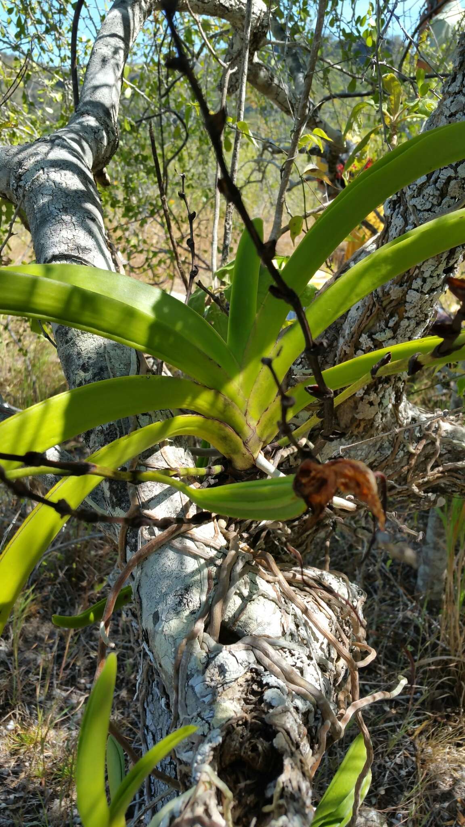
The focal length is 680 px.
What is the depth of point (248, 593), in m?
0.618
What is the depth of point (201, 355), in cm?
58.8
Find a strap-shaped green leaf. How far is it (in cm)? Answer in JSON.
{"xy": [138, 302], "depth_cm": 56.1}
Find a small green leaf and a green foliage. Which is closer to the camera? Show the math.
Small green leaf: at (114, 765), depth ≈ 59.1 cm
Green foliage: at (92, 612), depth ≈ 72.0 cm
Depths: 59.1 < 72.0
Answer: small green leaf
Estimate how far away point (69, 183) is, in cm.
83.8
